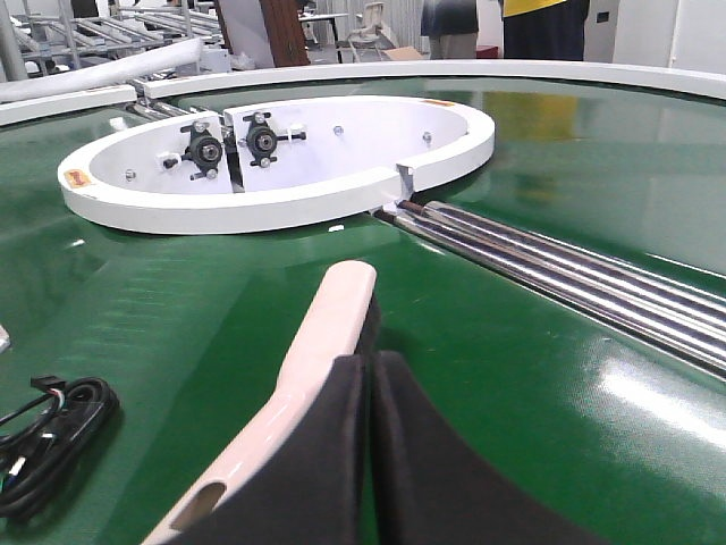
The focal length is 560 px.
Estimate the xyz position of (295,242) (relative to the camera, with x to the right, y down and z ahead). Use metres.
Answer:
(-0.074, -0.014, 0.588)

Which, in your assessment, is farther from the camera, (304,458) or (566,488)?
(566,488)

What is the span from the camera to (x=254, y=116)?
1.068 meters

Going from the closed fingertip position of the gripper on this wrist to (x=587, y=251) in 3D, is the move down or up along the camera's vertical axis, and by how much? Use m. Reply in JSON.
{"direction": "up", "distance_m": 0.034}

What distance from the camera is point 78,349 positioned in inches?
17.26

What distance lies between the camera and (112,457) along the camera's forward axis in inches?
13.20

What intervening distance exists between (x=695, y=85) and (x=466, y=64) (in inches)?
23.06

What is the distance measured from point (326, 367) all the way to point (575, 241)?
1.153 feet

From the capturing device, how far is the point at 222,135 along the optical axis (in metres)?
1.044

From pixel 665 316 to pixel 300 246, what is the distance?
13.13 inches

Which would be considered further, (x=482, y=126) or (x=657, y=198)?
(x=482, y=126)

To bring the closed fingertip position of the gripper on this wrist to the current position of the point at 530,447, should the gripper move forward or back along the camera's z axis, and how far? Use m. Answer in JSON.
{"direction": "forward", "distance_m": 0.195}

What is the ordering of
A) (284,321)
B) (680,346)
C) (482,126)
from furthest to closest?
(482,126)
(284,321)
(680,346)

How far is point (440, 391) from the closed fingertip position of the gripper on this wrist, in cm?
25.4

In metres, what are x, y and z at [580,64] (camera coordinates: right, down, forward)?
(0.513, -0.462, 1.365)

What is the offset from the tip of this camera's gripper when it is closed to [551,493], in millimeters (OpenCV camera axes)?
(94, 90, 168)

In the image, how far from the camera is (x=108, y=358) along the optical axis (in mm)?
425

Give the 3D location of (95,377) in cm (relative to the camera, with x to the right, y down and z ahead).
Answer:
(-17.8, 8.0, 37.1)

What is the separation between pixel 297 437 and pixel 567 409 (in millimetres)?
293

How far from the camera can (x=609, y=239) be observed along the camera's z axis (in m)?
0.556

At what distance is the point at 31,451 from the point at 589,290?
1.328ft

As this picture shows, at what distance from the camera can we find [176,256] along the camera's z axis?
0.576 metres

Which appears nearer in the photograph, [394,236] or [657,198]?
[394,236]

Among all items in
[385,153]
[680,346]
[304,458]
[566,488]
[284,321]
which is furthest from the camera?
[385,153]

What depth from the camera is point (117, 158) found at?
87.7 centimetres

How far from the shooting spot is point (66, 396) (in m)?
0.348

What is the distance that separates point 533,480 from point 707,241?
36.0 cm
